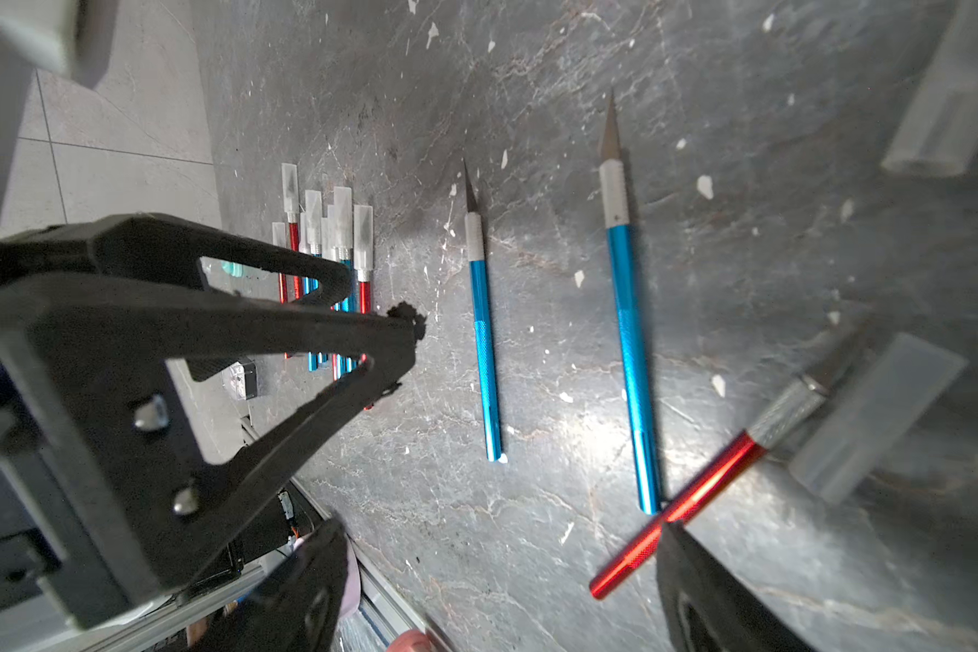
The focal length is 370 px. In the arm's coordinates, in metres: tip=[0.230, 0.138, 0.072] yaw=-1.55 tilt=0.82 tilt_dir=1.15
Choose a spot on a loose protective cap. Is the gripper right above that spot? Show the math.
Loose protective cap: pixel (876, 419)
Where the gripper would land: (627, 449)
Gap right in the picture ≈ 0.065 m
Gap up in the picture ≈ 0.031 m
Picture right, in the arm's axes = (cos(yaw), sin(yaw)) = (cos(-1.55), sin(-1.55)) = (0.021, -1.000)
Picture up, in the arm's axes = (-sin(yaw), cos(yaw)) = (1.000, 0.021)
Move = gap right × picture right + gap up × picture up = 0.065 × (0.021, -1.000) + 0.031 × (1.000, 0.021) = (0.032, -0.064) m
Target = tip + move = (0.230, 0.138) + (0.032, -0.064) = (0.262, 0.074) m
Distance to move = √(0.032² + (-0.064)²) = 0.072 m
Lined up (within 0.02 m)? 0.072 ≥ 0.02, so no
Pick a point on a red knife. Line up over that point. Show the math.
Red knife: pixel (699, 492)
Where the gripper would land: (627, 449)
Gap right in the picture ≈ 0.028 m
Gap up in the picture ≈ -0.003 m
Picture right, in the arm's axes = (cos(yaw), sin(yaw)) = (cos(-1.55), sin(-1.55)) = (0.021, -1.000)
Picture up, in the arm's axes = (-sin(yaw), cos(yaw)) = (1.000, 0.021)
Move = gap right × picture right + gap up × picture up = 0.028 × (0.021, -1.000) + (-0.003) × (1.000, 0.021) = (-0.002, -0.028) m
Target = tip + move = (0.230, 0.138) + (-0.002, -0.028) = (0.228, 0.110) m
Distance to move = √((-0.002)² + (-0.028)²) = 0.028 m
Lined up to begin with (within 0.02 m)? 0.028 ≥ 0.02, so no
